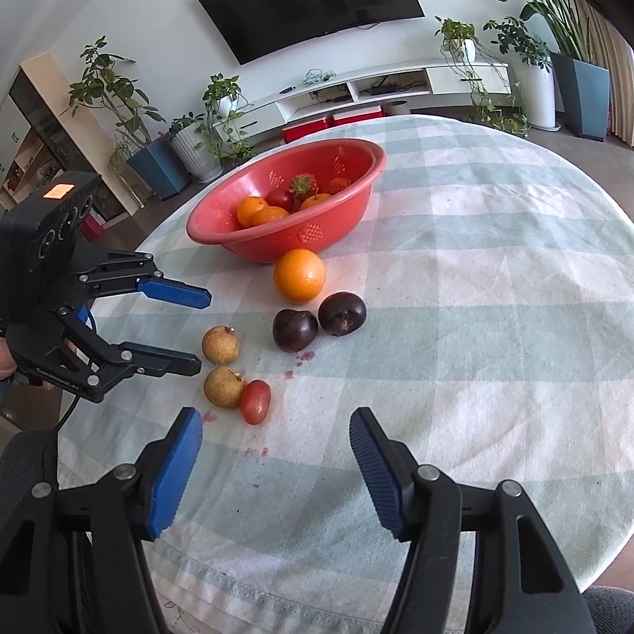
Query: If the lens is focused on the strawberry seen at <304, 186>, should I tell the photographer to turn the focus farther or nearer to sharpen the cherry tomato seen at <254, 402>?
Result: nearer
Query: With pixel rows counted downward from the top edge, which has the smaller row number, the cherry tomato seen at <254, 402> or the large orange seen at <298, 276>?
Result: the large orange
